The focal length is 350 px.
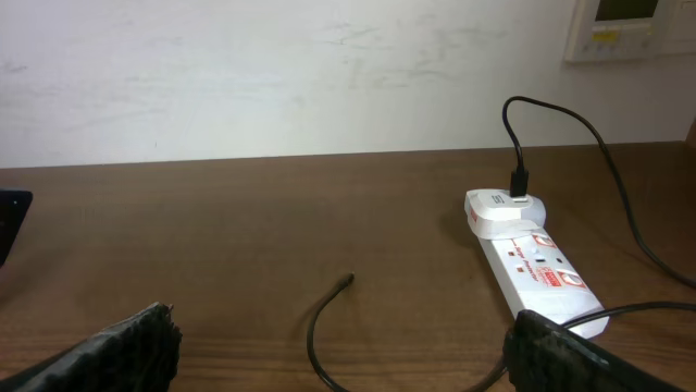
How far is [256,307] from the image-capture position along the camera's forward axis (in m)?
0.327

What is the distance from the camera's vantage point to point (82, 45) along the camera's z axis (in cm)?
54.7

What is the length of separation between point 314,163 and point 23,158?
0.546 meters

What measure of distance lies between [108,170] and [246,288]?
0.441 m

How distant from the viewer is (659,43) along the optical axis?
0.518m

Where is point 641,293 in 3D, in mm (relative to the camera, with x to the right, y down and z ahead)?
(269, 89, 318)

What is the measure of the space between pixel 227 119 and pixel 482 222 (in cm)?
44.8

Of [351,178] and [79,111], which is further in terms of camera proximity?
[79,111]

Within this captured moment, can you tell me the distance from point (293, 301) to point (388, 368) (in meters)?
0.110

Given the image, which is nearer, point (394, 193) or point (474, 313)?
point (474, 313)

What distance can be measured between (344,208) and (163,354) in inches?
15.17

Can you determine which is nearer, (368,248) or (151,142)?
(368,248)

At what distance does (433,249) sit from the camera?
386mm

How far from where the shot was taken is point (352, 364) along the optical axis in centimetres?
27.1

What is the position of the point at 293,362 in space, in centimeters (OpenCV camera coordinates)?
(-4.1, 13.1, 27.6)

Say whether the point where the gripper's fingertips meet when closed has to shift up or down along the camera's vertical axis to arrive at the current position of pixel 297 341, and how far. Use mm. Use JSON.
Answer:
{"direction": "down", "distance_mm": 86}

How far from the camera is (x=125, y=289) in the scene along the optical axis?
1.171 feet

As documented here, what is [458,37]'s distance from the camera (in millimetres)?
530

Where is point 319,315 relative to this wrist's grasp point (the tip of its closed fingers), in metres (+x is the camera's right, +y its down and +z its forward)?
(-0.023, 0.072, 0.220)

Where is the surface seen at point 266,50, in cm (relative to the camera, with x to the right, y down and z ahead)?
(-12.1, -22.4, 54.5)

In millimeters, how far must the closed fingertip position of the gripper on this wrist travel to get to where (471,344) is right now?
228

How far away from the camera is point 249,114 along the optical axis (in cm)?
59.7

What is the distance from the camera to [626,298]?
312 millimetres

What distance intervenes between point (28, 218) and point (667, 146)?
3.275ft

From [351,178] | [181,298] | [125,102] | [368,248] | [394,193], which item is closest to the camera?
[181,298]

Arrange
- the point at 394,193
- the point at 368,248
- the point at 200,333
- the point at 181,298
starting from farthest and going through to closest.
1. the point at 394,193
2. the point at 368,248
3. the point at 181,298
4. the point at 200,333

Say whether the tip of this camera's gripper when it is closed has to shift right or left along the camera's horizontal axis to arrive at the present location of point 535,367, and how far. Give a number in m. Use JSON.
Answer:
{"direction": "right", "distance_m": 0.045}
